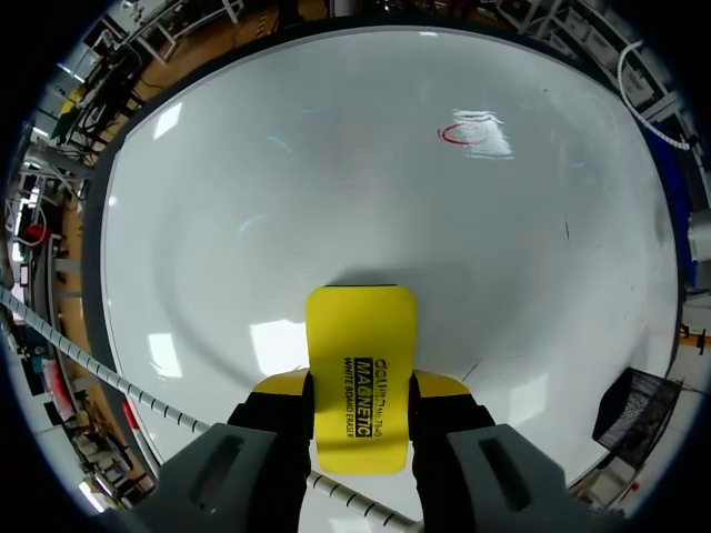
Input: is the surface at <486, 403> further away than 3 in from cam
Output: Yes.
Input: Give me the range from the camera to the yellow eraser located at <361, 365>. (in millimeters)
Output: 93 mm.
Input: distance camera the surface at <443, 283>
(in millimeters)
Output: 125 mm.
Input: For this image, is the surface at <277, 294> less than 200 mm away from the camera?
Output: Yes.
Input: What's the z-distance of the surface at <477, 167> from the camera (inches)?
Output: 5.0 in.
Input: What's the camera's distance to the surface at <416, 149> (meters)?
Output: 0.129 m.
